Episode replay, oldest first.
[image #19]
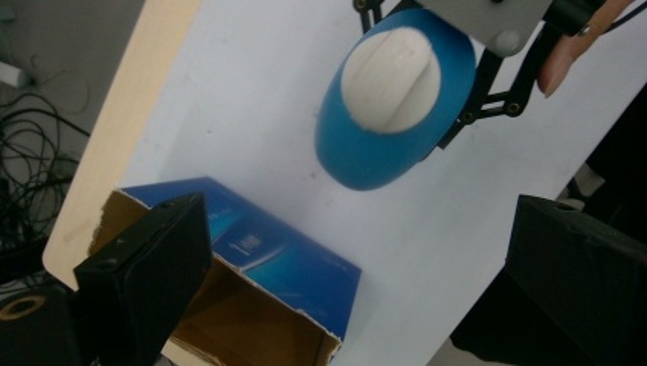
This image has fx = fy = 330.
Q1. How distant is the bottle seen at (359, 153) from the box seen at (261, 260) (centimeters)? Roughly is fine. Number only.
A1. 22

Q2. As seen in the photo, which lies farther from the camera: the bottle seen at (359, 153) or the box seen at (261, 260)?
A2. box

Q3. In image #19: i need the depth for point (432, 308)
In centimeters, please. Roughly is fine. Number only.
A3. 42

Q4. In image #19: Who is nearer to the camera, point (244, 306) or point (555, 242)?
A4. point (555, 242)

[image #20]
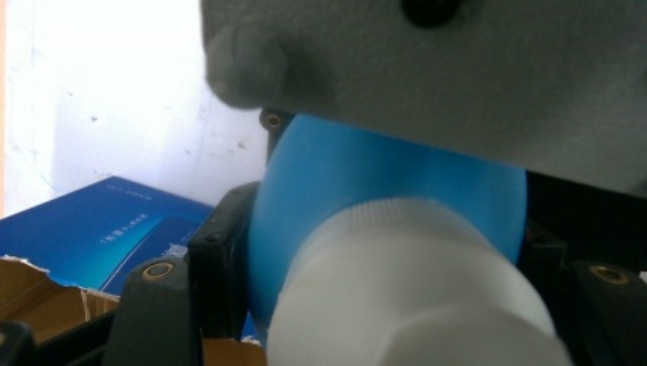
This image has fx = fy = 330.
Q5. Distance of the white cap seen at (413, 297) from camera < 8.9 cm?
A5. yep

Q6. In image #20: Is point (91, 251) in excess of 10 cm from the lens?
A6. yep

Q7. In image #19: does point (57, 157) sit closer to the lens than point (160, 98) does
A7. nope

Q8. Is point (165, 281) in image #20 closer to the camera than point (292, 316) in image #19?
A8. yep

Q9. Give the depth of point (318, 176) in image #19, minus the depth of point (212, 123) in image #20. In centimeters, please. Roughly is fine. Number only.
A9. 10

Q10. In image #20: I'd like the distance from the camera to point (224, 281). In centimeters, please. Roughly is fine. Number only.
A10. 9

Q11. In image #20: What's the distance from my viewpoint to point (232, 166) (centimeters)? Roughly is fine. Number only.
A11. 35

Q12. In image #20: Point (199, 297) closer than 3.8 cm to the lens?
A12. nope

